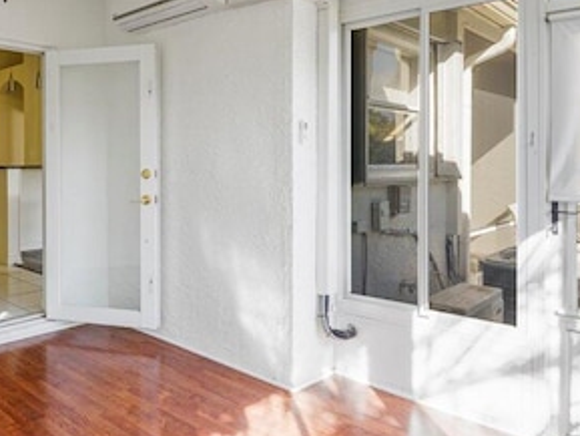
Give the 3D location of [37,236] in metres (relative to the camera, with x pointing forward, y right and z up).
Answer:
(6.05, -2.89, -0.20)

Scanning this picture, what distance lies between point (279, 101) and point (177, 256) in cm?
141

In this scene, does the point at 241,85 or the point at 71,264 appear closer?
the point at 241,85

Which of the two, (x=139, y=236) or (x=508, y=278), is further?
(x=139, y=236)

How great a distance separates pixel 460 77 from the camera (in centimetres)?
326

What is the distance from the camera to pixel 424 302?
136 inches

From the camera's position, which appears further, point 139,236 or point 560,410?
point 139,236

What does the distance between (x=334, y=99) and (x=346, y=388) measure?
1.75 meters

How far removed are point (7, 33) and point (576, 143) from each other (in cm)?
354

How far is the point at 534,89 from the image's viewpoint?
117 inches

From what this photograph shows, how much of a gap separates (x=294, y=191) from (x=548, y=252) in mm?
1321

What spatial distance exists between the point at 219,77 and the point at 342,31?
83 centimetres

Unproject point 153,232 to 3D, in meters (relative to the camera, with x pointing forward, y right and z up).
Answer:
(4.00, -1.01, -0.09)

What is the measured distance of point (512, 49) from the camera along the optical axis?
304 centimetres

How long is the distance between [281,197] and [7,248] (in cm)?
406

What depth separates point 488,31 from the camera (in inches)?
123

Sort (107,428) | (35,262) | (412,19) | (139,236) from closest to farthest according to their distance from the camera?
(107,428), (412,19), (139,236), (35,262)

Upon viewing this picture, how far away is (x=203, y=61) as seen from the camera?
3.62 meters

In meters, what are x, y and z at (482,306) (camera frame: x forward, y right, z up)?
(3.32, 1.01, -0.45)

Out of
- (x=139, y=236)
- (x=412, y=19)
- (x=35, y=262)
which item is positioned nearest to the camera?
(x=412, y=19)

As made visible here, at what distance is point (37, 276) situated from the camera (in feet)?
18.3

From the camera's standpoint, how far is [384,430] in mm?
3054

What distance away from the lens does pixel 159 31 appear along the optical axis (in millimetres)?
3854
